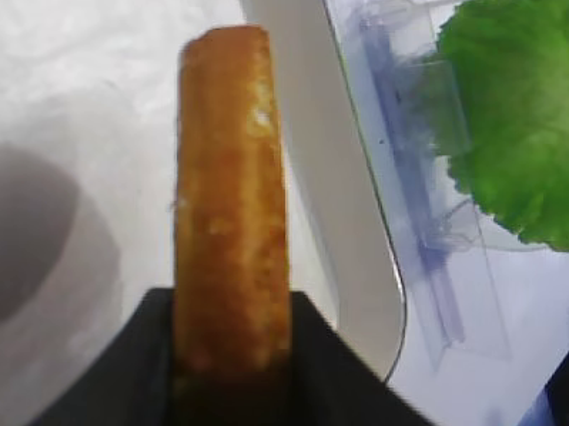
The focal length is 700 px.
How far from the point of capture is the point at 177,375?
0.312 feet

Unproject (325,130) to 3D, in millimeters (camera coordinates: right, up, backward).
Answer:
(15, 29, -249)

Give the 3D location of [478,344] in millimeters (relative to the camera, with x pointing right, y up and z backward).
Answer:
(88, -60, -333)

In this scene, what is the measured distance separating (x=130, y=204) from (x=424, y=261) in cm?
16.2

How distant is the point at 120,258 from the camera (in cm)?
20.8

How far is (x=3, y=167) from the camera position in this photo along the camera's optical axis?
180 millimetres

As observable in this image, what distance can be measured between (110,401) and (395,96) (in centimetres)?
24.0

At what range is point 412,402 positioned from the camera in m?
0.326

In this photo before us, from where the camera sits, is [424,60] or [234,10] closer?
[234,10]

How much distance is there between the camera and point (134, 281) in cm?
21.2

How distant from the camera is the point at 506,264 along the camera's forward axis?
1.248ft

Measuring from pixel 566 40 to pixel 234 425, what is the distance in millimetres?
219

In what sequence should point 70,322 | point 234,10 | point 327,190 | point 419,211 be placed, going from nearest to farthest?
point 70,322 → point 234,10 → point 327,190 → point 419,211

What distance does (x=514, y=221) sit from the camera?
0.988ft

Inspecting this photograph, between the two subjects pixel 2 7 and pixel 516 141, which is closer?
pixel 2 7

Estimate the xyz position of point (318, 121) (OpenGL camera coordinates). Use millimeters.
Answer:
(12, 33, -249)

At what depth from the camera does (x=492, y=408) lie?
37.6cm

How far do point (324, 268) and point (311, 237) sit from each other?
0.015m

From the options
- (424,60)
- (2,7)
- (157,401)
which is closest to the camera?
(157,401)

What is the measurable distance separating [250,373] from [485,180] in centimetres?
23.1

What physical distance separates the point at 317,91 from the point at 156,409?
173 millimetres

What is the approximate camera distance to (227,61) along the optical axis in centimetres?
10.4
